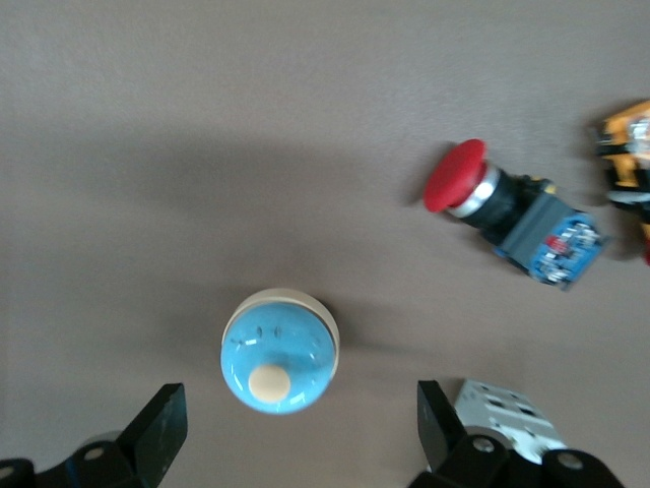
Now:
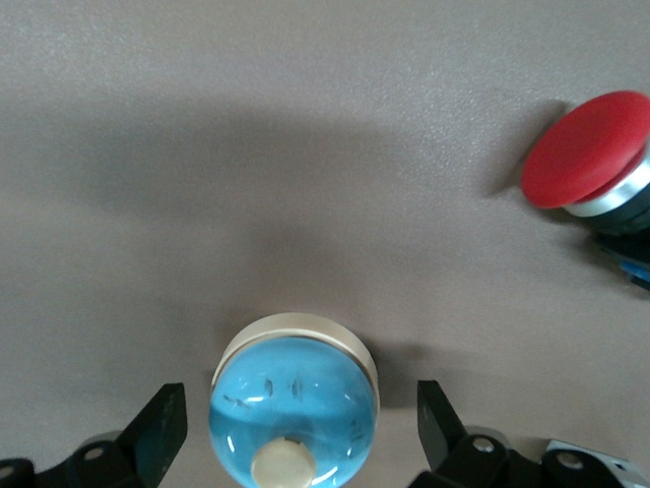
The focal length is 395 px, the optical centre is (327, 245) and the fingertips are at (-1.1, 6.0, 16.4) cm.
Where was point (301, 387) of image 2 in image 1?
[281, 332]
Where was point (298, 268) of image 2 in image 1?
[280, 256]
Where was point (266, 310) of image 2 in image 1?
[260, 286]
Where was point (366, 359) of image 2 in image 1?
[327, 317]
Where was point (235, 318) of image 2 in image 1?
[238, 292]
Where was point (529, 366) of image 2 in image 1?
[445, 323]
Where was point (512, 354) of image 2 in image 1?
[432, 313]
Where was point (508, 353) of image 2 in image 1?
[429, 313]
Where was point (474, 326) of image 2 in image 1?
[404, 294]
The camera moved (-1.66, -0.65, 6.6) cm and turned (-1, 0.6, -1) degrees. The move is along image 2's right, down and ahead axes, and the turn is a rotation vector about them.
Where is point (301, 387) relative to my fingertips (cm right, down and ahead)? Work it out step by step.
Match in image 1: (281, 332)
Lens distortion: small
Without the rotation = (281, 332) rotated by (1, -0.6, 1) degrees = (276, 324)
Parallax in y = 324 - 387 = -63 px
Pixels from centre = 324 - 245 = 79 px
Depth = (focal length * move down - pixels from centre * move ahead) / parallax = (395 * (-0.65) - 79 * 6.6) / (-63) = (-256.75 - 521.4) / (-63) = -778.15 / (-63) = 12.4 cm
Right of the camera = (x - centre x) * depth / focal length = (301 - 327) * 12.4 / 395 = -0.8 cm
Down from the camera = (y - centre y) * depth / focal length = (387 - 245) * 12.4 / 395 = 4.5 cm
From the fingertips = (right, down, depth) - fingertips = (-0.8, 4.5, 12.4) - (-1.1, 6.0, 16.4) = (0.3, -1.5, -4.0) cm
Between the fingers? no
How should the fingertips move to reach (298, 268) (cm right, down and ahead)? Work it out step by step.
Match in image 1: (280, 256)
Lens distortion: small
Without the rotation = (280, 256) rotated by (1, -0.6, 1) degrees = (276, 248)
Parallax in x = 276 - 298 = -22 px
Pixels from centre = 276 - 327 = -51 px
Depth = (focal length * move right - pixels from centre * move ahead) / parallax = (395 * (-1.66) - (-51) * 6.6) / (-22) = (-655.7 - (-336.6)) / (-22) = -319.1 / (-22) = 14.5 cm
Right of the camera = (x - centre x) * depth / focal length = (298 - 327) * 14.5 / 395 = -1.1 cm
Down from the camera = (y - centre y) * depth / focal length = (268 - 245) * 14.5 / 395 = 0.8 cm
From the fingertips = (right, down, depth) - fingertips = (-1.1, 0.8, 14.5) - (-1.1, 6.0, 16.4) = (0.0, -5.2, -1.9) cm
Between the fingers? no
